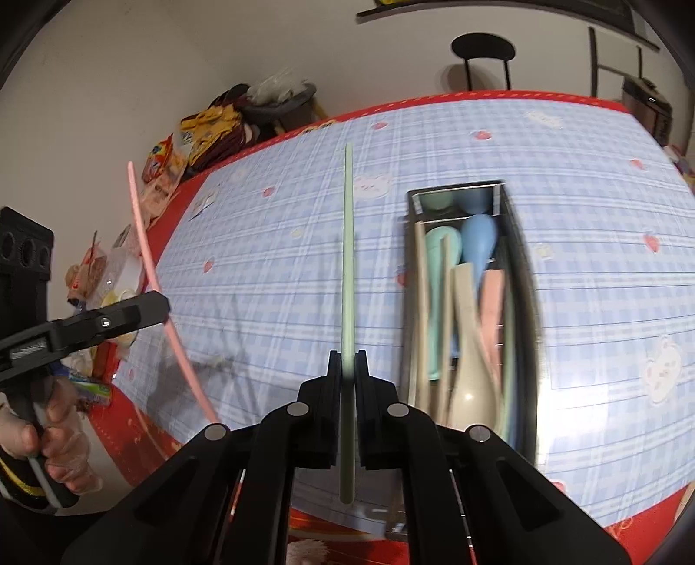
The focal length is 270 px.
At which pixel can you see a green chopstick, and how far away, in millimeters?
(348, 261), 145 millimeters

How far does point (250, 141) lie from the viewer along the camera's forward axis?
2.653 feet

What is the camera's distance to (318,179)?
0.39 meters

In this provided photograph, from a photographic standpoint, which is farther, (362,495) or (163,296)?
(362,495)

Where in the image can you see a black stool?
[482,48]

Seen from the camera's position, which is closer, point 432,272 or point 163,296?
point 163,296

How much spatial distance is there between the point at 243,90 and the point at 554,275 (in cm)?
132.7

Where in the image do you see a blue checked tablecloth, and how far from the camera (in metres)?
(269,270), 0.328 metres

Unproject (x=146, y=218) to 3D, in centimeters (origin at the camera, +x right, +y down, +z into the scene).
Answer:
(-64.2, -22.8, 66.5)

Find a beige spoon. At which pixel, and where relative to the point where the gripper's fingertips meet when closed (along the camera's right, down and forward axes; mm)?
(471, 374), offset (87, 23, 36)

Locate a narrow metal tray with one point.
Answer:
(407,330)

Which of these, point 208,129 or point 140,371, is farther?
point 208,129

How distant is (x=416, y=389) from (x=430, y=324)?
0.05 metres

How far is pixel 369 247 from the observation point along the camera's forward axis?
281 millimetres

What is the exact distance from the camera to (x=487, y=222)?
0.713 ft

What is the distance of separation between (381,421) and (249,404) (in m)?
0.22

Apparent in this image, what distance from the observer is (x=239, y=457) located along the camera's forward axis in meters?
0.07

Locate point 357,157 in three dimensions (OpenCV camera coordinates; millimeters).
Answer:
(18, -202, 376)

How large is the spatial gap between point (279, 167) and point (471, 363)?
45.9 cm

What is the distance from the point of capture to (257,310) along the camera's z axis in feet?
0.99

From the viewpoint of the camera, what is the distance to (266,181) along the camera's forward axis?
1.490 ft

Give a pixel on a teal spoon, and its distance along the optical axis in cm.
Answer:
[439, 252], 21.9 cm

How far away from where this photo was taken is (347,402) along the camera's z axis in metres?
0.11
